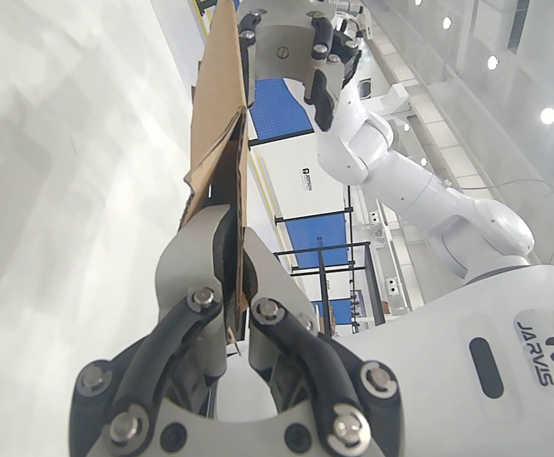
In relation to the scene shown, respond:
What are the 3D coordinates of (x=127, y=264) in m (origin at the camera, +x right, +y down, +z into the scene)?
(-0.178, 0.043, 0.330)

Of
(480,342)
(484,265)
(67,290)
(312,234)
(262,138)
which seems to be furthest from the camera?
(312,234)

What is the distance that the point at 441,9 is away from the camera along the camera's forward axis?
4.800m

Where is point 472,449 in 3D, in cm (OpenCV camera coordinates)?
(22.4, 25.2, 33.5)

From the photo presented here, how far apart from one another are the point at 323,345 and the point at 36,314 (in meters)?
0.240

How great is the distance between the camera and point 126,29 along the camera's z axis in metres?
0.376

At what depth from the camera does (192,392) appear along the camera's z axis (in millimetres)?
82

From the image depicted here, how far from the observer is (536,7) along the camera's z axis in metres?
3.316

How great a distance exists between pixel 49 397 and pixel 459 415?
0.434 metres

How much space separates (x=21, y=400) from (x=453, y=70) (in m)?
6.286

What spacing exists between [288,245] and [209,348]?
13.566ft

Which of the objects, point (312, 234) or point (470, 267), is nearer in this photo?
point (470, 267)

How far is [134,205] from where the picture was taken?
359mm

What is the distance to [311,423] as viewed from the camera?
6.2 centimetres

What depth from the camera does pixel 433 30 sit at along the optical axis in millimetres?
5184

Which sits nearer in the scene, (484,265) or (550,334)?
(550,334)

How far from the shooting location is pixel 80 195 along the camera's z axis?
0.872 ft

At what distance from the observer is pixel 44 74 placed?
236 mm

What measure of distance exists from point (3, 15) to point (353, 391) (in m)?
0.344

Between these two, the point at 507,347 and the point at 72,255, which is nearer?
the point at 72,255

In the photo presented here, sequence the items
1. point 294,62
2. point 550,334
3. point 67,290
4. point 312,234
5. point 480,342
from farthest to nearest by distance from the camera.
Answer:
point 312,234 > point 480,342 > point 550,334 > point 67,290 > point 294,62

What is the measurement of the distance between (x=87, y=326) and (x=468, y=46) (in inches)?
233.14

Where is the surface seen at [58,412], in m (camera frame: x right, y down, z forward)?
(-0.178, 0.152, 0.209)
